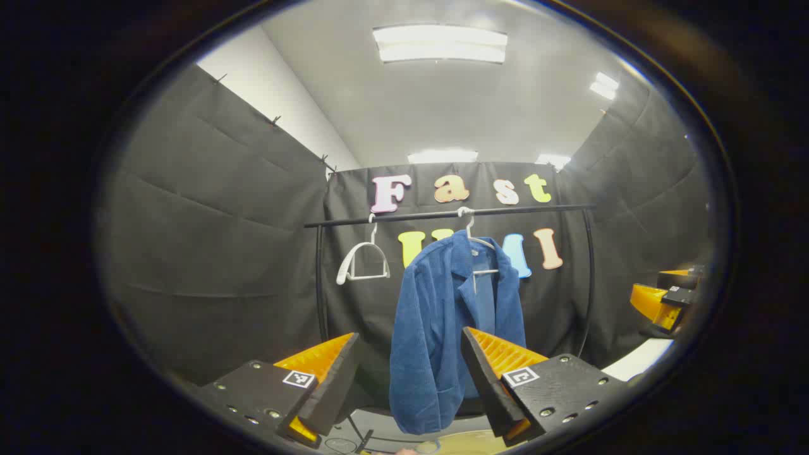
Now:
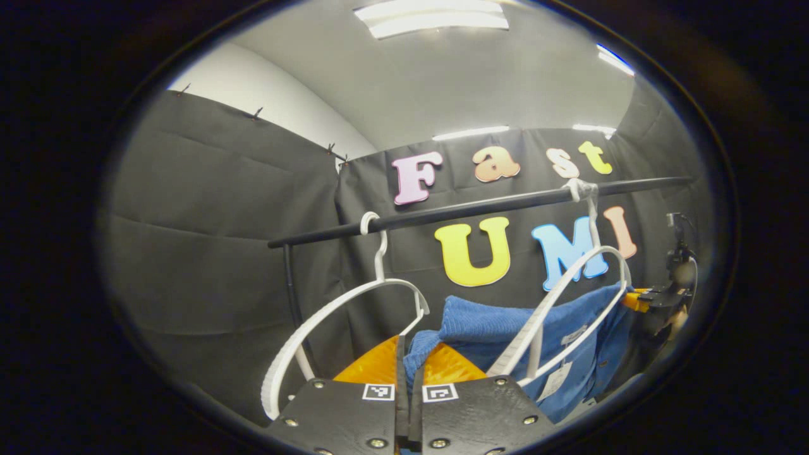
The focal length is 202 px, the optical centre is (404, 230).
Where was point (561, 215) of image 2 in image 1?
[494, 231]
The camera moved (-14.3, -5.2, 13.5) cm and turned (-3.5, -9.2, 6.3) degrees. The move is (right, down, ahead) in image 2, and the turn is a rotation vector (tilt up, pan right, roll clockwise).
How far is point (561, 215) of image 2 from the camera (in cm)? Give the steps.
Same point in image 1: (494, 231)
Lens distortion: too large to triangulate
Depth by eye ≈ 73.2 cm
